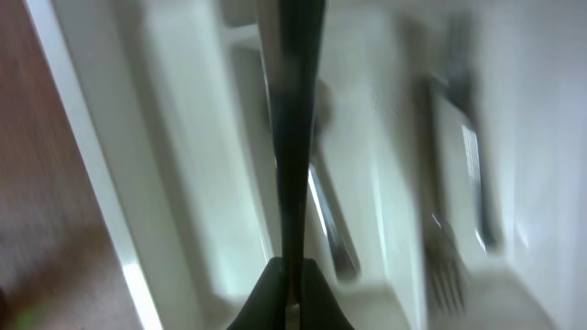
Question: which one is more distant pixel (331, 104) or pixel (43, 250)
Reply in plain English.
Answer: Pixel (43, 250) is more distant.

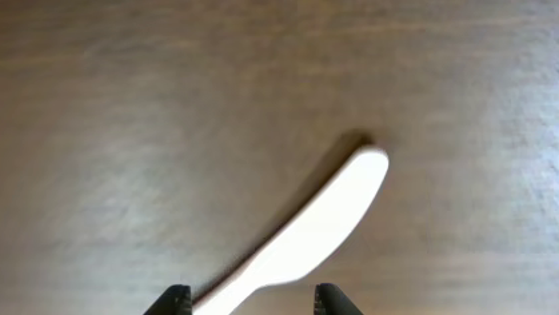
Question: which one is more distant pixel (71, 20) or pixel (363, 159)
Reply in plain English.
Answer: Pixel (363, 159) is more distant.

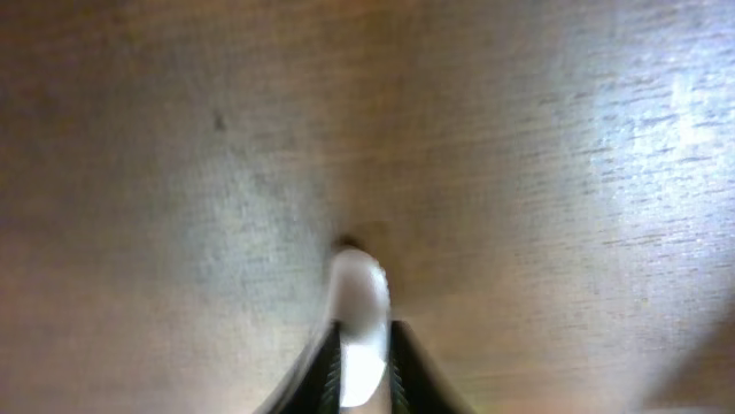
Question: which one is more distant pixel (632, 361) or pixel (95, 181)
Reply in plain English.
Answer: Pixel (632, 361) is more distant.

